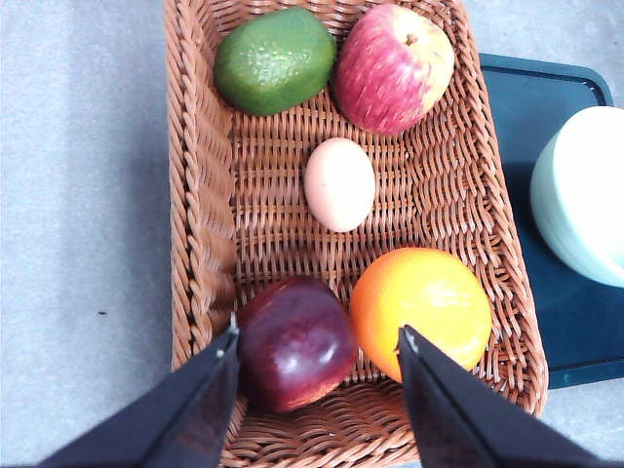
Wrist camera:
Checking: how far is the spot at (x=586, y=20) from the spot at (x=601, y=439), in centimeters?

Close to 39.4 cm.

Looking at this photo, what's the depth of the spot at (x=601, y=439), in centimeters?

Depth: 32.3 cm.

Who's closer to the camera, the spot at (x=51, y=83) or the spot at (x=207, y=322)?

Pretty sure it's the spot at (x=207, y=322).

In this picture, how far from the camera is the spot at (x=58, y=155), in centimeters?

Approximately 26.3 cm.

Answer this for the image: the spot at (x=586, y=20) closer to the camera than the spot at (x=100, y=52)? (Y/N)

N.

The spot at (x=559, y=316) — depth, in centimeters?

Close to 34.0 cm.

